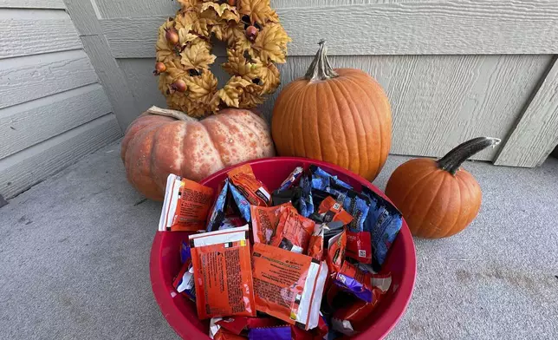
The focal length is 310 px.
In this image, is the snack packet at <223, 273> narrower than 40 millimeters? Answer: no
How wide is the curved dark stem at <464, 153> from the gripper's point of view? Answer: ~25 millimeters
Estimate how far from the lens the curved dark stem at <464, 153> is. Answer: ~457 millimeters
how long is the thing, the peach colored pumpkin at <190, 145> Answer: ~261 millimeters
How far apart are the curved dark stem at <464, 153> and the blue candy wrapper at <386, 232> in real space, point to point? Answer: ~186 millimeters
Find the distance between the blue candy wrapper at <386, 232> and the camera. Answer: ~395 millimeters
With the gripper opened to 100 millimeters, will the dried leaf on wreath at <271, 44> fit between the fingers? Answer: yes
